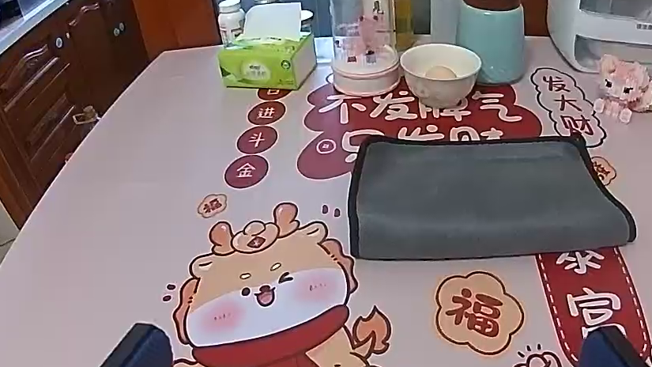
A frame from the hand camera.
Question: how long is the green tissue box
Reply in plain English.
Answer: The estimate for the length of the green tissue box is 6.1 in.

Question: Tell me the distance between the green tissue box at x=265, y=60 and the teal jar at x=493, y=32. Reply in plain English.
Answer: Taking depth into account, the green tissue box at x=265, y=60 and the teal jar at x=493, y=32 are 13.6 in apart.

Question: Along the viewing direction, how far away is the pink plush toy at x=625, y=81? Reply in plain English.
Answer: The pink plush toy at x=625, y=81 sits 24.2 in from the camera.

